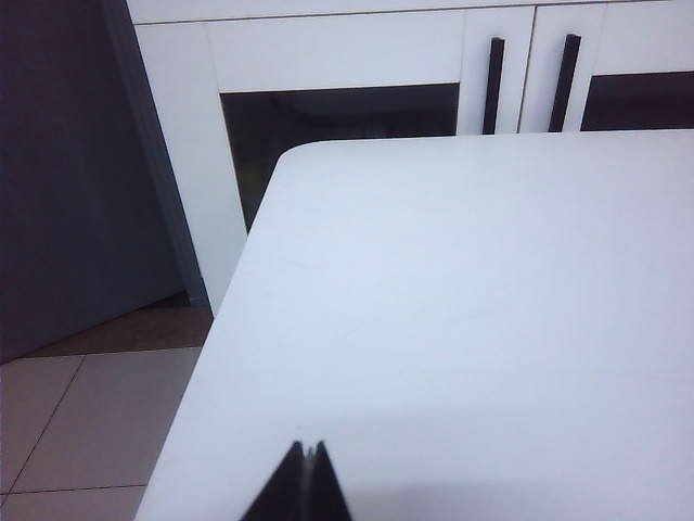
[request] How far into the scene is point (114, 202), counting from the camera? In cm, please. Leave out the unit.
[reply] 135.8
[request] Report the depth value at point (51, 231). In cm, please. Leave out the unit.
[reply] 130.4
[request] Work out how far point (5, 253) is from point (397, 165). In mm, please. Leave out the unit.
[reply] 1240
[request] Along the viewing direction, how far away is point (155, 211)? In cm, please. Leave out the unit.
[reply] 143.5
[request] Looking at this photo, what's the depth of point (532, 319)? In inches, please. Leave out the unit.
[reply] 10.7
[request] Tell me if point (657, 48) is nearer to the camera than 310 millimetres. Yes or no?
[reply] no
